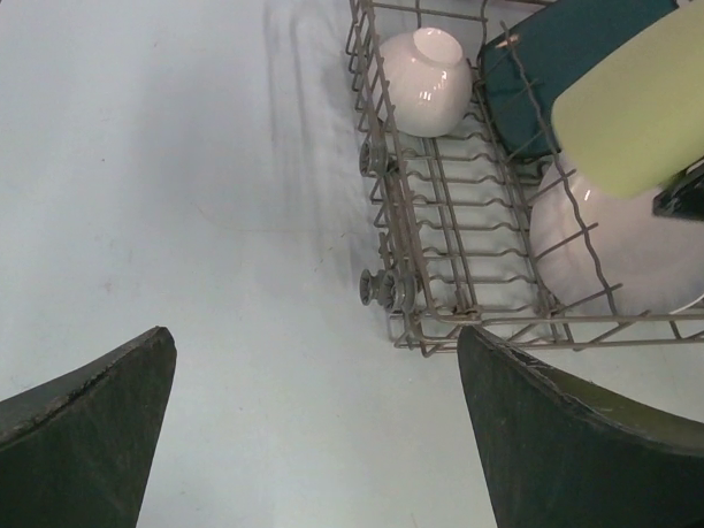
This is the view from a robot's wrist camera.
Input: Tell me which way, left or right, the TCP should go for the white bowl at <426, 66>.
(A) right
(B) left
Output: A
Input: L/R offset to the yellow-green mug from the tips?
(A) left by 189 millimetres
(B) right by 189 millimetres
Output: B
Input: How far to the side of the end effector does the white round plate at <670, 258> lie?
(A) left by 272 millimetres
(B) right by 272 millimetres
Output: B
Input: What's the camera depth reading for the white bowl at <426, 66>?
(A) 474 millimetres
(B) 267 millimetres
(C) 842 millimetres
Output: A
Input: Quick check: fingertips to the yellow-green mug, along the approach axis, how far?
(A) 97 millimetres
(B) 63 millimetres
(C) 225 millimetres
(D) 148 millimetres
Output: D
